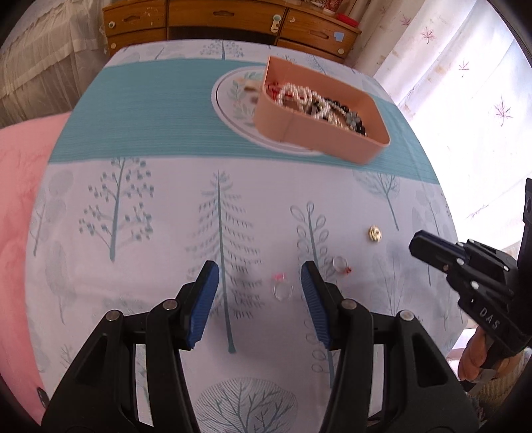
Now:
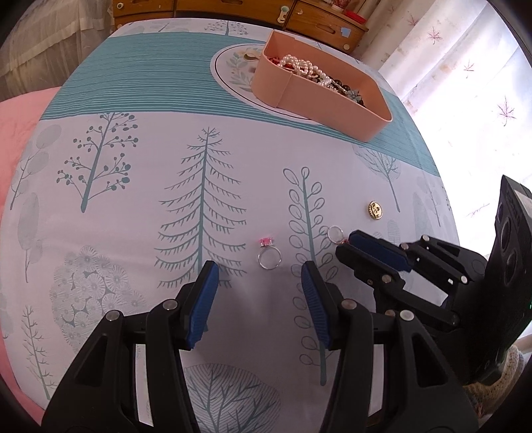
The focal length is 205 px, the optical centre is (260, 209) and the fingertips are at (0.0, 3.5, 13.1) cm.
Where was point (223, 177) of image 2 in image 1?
[238, 221]
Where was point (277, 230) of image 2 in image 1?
[288, 265]
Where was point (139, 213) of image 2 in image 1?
[166, 260]
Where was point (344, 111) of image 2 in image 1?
[344, 142]
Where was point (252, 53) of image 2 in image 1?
[252, 84]
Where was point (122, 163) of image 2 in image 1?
[143, 212]
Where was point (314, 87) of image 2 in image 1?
[315, 124]
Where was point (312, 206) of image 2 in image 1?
[317, 239]
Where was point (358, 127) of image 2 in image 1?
[358, 153]
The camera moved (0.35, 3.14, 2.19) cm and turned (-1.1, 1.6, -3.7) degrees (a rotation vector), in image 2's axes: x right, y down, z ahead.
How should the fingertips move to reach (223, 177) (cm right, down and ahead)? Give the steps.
Match in image 1: (238, 221)
Lens distortion: small
With the camera's turn undone = (238, 221) rotated by (1.1, -1.6, 3.7) degrees = (232, 215)
Shift in y = 215 − 177 = 38 px
Pixels from centre = 215 − 209 = 6 px
Depth = (focal length × move down − pixels from centre × move ahead) ÷ shift = (205 × 3.14 − 6 × 2.19) ÷ 38 = (643.7 − 13.14) ÷ 38 = 630.56 ÷ 38 = 16.6 cm
Right of the camera = (x − centre x) × depth ÷ focal length = (223 − 260) × 16.6 ÷ 205 = -3.0 cm
Down from the camera = (y − centre y) × depth ÷ focal length = (177 − 209) × 16.6 ÷ 205 = -2.6 cm
Offset = (right, down, depth) − fingertips = (-3.0, -2.6, 16.6) − (0.0, 3.5, 13.1) = (-3.0, -6.1, 3.5) cm
Between the fingers? no
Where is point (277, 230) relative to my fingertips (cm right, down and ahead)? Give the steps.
Match in image 1: (288, 265)
Lens distortion: small
With the camera's turn undone = (288, 265) rotated by (1.1, -1.6, 3.7) degrees = (279, 262)
Shift in y = 262 − 230 = 32 px
Pixels from centre = 262 − 209 = 53 px
Depth = (focal length × move down − pixels from centre × move ahead) ÷ shift = (205 × 3.14 − 53 × 2.19) ÷ 32 = (643.7 − 116.07) ÷ 32 = 527.63 ÷ 32 = 16.5 cm
Right of the camera = (x − centre x) × depth ÷ focal length = (277 − 260) × 16.5 ÷ 205 = 1.4 cm
Down from the camera = (y − centre y) × depth ÷ focal length = (230 − 209) × 16.5 ÷ 205 = 1.7 cm
Offset = (right, down, depth) − fingertips = (1.4, 1.7, 16.5) − (0.0, 3.5, 13.1) = (1.4, -1.8, 3.4) cm
Between the fingers? no
